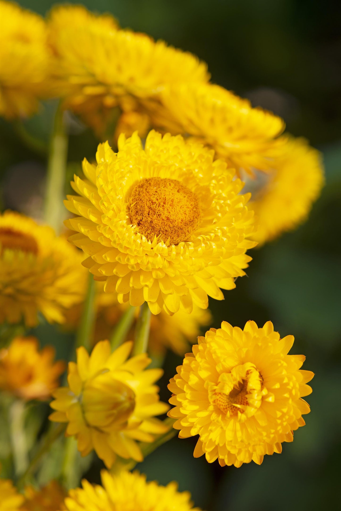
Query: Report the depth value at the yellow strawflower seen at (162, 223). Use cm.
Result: 21.1 cm, roughly.
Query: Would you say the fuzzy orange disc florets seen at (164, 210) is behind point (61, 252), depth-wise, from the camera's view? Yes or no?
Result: no
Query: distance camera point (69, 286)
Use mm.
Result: I'd say 263 mm.
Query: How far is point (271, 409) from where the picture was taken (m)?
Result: That's 0.188 m.
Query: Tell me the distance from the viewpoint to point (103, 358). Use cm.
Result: I'd estimate 21.7 cm.
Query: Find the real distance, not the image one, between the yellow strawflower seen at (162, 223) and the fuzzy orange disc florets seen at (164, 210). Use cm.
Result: Estimated: 0.4 cm.
